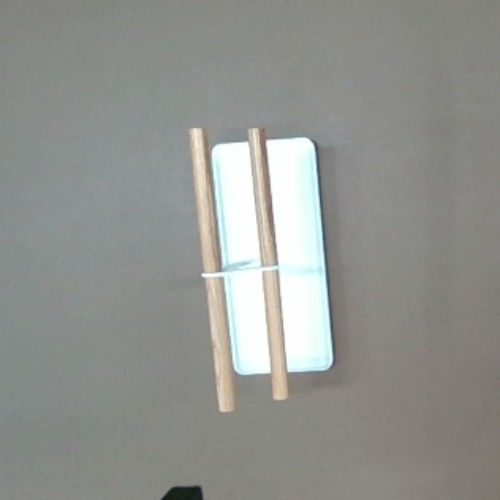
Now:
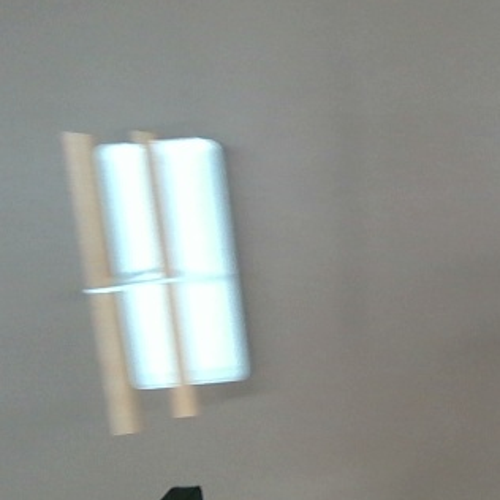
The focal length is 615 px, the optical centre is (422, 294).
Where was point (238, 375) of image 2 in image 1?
[325, 366]
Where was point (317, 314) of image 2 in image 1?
[404, 308]
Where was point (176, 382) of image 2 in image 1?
[269, 368]
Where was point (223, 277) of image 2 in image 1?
[316, 271]
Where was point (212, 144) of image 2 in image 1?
[309, 144]
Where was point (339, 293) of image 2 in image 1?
[426, 289]
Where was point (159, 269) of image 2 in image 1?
[263, 259]
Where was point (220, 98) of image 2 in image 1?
[322, 100]
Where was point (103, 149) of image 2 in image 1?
[214, 147]
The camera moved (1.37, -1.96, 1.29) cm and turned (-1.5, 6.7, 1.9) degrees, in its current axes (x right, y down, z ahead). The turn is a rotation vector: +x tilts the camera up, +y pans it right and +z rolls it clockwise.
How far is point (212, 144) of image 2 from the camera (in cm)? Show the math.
In image 1: (309, 144)
Lens distortion: small
With the camera's turn undone = (309, 144) rotated by (1.5, -6.7, -1.9) degrees = (226, 127)
Disparity in y = 127 - 144 = -17 px
Pixels from centre = 127 - 294 = -167 px
Depth = (focal length * move down - pixels from centre * move ahead) / disparity = (615 * (-1.96) - (-167) * 1.29) / (-17) = (-1205.4 - (-215.43)) / (-17) = -989.97 / (-17) = 58.2 cm
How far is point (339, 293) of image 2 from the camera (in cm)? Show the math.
In image 1: (426, 289)
Lens distortion: small
With the camera's turn undone = (426, 289) rotated by (1.5, -6.7, -1.9) degrees = (353, 274)
Disparity in y = 274 - 293 = -19 px
Pixels from centre = 274 - 294 = -20 px
Depth = (focal length * move down - pixels from centre * move ahead) / disparity = (615 * (-1.96) - (-20) * 1.29) / (-19) = (-1205.4 - (-25.8)) / (-19) = -1179.6 / (-19) = 62.1 cm
